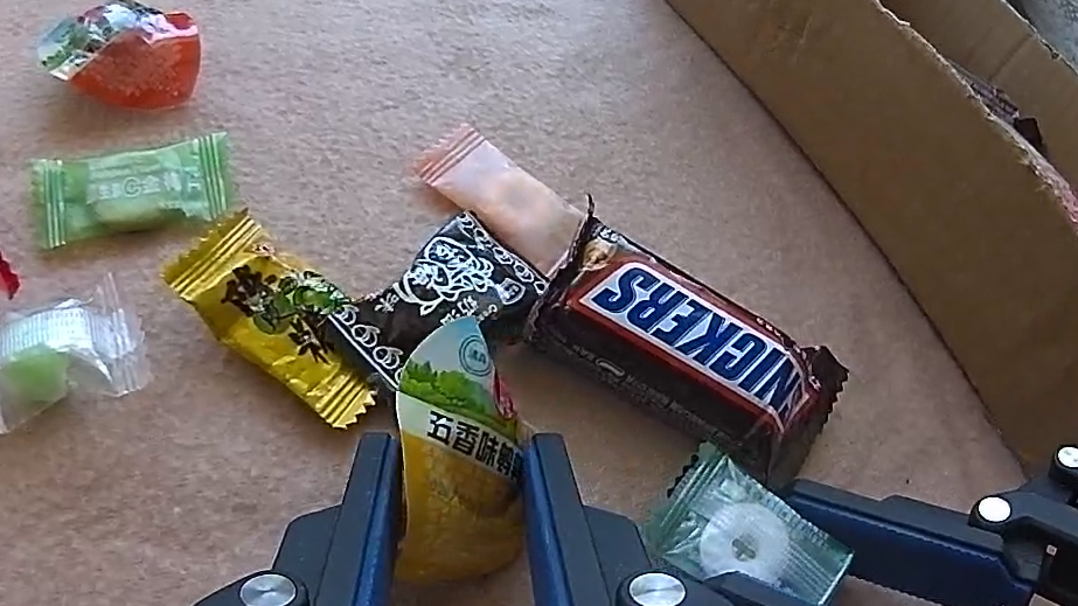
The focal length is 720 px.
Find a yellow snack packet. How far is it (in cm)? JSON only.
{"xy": [459, 500], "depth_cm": 11.1}
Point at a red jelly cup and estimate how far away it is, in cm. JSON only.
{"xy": [126, 56], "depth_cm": 16.0}
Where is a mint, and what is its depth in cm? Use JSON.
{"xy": [745, 535], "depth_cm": 12.7}
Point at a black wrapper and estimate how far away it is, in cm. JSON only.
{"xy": [447, 290], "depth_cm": 14.7}
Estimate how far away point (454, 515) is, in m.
0.11
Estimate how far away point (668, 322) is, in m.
0.14
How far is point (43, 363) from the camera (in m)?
0.11
